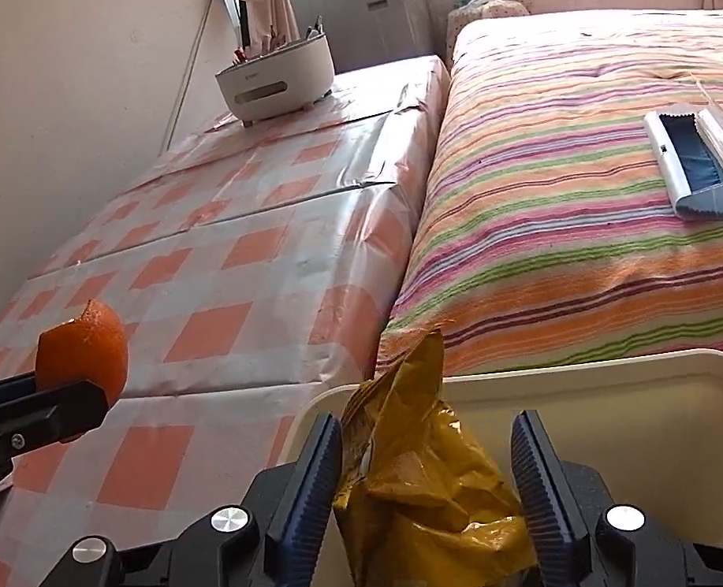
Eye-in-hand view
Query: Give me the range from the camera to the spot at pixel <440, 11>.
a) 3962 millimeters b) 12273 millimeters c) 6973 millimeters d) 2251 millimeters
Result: d
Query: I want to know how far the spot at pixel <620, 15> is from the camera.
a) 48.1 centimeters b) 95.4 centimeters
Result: b
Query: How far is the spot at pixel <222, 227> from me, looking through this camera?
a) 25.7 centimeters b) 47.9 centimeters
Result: b
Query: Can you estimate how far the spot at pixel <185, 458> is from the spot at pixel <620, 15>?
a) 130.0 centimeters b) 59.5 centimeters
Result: a
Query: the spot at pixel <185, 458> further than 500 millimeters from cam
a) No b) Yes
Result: a
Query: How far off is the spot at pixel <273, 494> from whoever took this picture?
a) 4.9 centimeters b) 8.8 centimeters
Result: b
